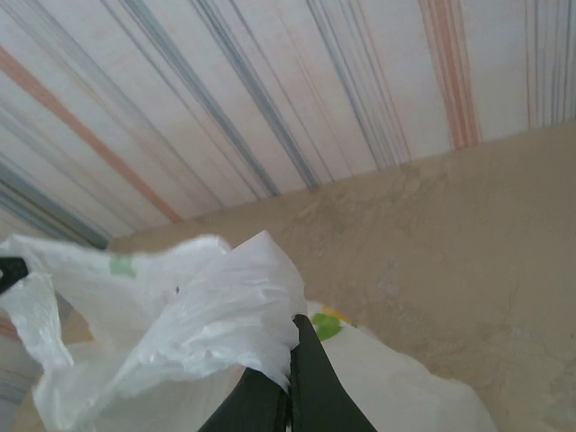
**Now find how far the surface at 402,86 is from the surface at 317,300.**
32.9 centimetres

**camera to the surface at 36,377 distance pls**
77.3 centimetres

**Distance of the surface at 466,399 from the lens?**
34.7 centimetres

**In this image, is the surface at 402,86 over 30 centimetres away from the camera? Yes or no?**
yes

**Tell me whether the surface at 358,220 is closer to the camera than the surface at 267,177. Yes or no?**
yes

